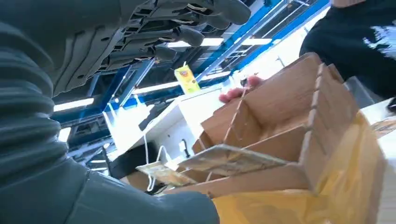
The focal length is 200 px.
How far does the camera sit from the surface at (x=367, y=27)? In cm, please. 54 cm
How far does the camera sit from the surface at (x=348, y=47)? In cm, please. 56 cm
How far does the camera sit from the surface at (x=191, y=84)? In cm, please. 72 cm
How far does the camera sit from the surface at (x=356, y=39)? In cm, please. 55 cm
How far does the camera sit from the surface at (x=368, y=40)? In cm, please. 53 cm
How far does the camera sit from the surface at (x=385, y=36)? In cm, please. 51 cm
